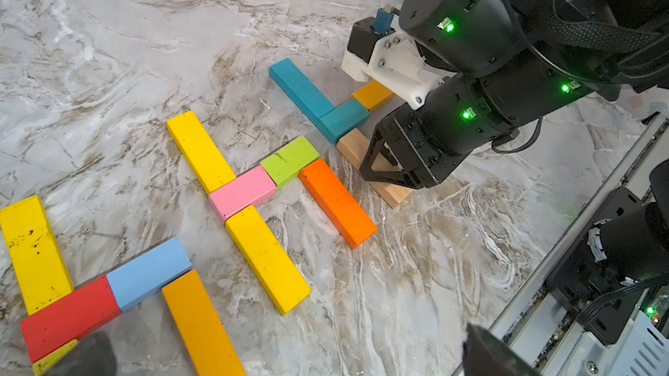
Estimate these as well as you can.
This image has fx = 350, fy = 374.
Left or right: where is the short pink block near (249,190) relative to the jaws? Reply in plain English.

Left for the short pink block near (249,190).

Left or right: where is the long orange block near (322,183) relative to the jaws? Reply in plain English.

Right for the long orange block near (322,183).

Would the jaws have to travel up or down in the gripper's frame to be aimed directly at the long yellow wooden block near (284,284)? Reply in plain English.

Move down.

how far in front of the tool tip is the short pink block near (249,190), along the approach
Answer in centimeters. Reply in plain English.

22.0 centimeters.

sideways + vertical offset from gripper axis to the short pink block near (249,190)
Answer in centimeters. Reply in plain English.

The alignment correction needed for the short pink block near (249,190) in the gripper's frame is 3.6 centimeters to the left and 9.8 centimeters down.

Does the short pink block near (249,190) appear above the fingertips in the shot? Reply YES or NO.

YES.

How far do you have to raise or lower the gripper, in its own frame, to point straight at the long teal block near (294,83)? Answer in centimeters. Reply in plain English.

In gripper coordinates, the vertical correction needed to align with the long teal block near (294,83) is 3.9 centimeters down.

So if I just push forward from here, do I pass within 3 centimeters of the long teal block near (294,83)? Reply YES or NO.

NO

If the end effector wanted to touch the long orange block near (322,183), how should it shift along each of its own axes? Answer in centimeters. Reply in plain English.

It's 3.6 centimeters to the right, 10.4 centimeters down and 24.0 centimeters forward.

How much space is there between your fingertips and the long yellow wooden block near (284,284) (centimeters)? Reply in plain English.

approx 20.9 centimeters

